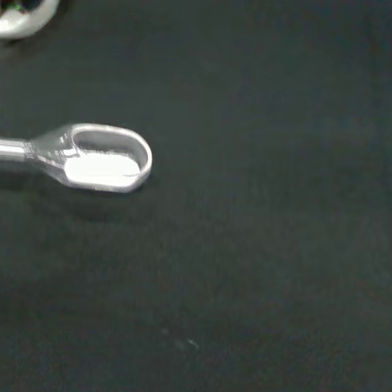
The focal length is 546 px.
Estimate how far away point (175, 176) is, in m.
0.315
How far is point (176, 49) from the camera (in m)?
0.377
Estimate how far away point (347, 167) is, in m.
0.312
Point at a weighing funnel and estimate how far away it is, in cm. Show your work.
Position in the image: (82, 157)
Edges: (56, 181), (64, 125)
Size in the image = √((64 − 56)² + (181 − 125)²) = 57 px
Actual size ≈ 3.2 cm
Distance = focal length × actual size ÷ size in the image = 546 × 3.2 ÷ 57 = 30.7 cm
